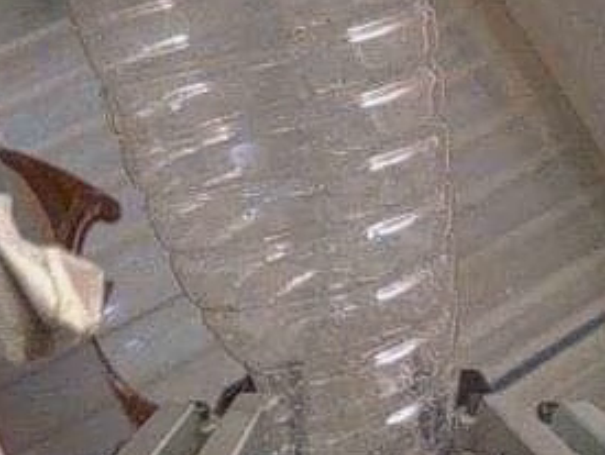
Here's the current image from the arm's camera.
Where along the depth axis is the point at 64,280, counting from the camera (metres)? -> Around 0.54 m
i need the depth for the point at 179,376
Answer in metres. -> Around 2.62 m
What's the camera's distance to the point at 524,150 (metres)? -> Around 2.88 m
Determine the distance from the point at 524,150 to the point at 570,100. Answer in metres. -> Around 0.24 m
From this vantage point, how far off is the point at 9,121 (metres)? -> Around 2.68 m
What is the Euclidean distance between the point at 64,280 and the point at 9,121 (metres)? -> Around 2.31 m
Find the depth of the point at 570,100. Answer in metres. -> Around 2.75 m
